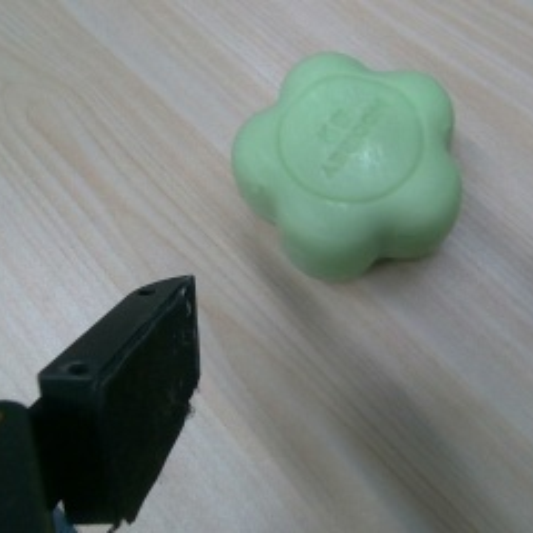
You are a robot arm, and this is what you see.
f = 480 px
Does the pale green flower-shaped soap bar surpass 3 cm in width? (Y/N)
Y.

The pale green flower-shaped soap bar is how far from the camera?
About 12.4 cm from the camera.

